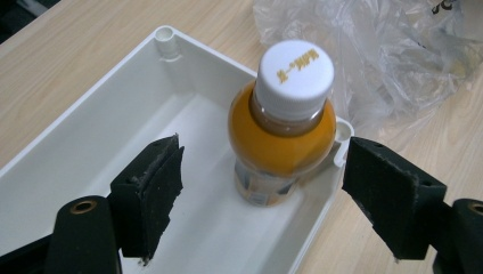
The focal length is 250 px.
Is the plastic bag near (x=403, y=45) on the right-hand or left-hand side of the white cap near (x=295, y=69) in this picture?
right
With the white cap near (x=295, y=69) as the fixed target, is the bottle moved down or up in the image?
up
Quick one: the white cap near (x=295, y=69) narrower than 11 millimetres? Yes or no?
no
